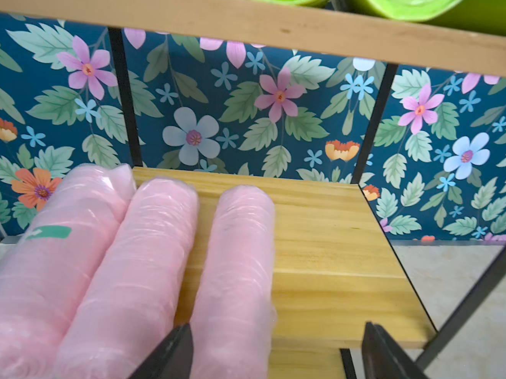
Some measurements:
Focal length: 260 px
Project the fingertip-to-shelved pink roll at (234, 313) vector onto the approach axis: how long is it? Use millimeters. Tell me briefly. Still 29 mm.
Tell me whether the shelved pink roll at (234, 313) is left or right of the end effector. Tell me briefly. I'm going with left.
